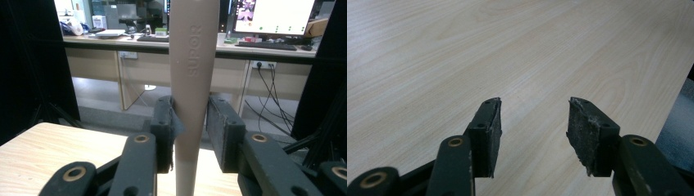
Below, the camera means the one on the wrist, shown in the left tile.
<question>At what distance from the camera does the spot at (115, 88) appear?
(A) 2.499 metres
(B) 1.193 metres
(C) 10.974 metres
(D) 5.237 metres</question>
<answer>A</answer>
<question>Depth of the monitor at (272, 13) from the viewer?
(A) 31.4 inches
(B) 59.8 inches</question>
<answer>B</answer>
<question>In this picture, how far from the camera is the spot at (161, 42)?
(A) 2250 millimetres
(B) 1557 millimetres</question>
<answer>B</answer>
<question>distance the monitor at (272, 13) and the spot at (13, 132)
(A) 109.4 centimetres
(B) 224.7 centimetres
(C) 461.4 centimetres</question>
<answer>B</answer>
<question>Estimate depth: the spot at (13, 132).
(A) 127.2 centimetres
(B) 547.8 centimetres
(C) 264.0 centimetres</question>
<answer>A</answer>
